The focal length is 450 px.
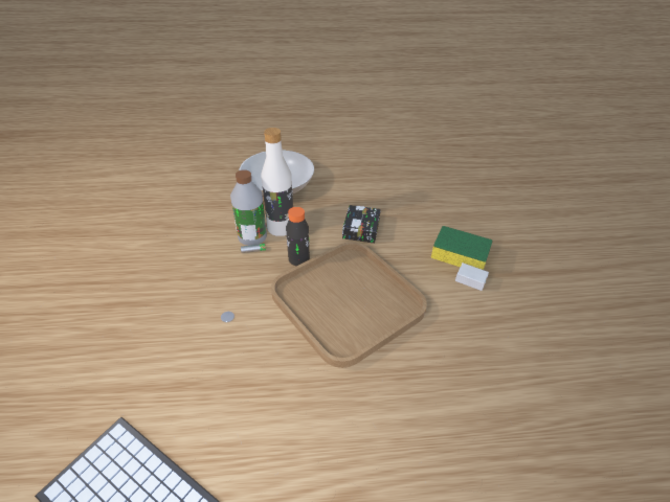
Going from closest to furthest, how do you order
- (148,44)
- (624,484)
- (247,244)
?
1. (624,484)
2. (247,244)
3. (148,44)

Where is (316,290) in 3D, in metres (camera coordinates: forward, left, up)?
(0.846, 0.035, -0.074)

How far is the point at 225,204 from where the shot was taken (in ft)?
3.41

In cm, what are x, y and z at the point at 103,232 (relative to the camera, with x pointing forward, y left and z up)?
(96.2, 49.9, 3.9)

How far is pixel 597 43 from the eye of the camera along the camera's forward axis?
6.185 feet

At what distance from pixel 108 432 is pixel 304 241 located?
1.446 feet

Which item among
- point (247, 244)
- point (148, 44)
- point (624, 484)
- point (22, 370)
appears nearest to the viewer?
point (624, 484)

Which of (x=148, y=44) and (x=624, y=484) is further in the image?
(x=148, y=44)

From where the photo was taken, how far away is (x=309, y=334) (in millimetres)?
753

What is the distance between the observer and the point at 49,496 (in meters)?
0.57

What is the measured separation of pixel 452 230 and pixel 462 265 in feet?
0.28

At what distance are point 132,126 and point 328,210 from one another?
2.283ft

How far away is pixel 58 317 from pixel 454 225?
2.640 feet

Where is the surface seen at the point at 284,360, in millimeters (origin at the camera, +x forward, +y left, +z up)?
(737, 84, -180)

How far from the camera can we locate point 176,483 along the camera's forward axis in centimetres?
58.0

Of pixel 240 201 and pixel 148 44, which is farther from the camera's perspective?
pixel 148 44

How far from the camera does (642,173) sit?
3.815ft

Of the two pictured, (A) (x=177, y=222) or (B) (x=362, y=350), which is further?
(A) (x=177, y=222)

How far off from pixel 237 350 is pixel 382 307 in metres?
0.27

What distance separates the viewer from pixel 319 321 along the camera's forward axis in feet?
2.60

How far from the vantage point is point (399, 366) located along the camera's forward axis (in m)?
0.73

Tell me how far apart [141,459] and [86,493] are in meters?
0.07

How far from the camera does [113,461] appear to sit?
0.60 meters
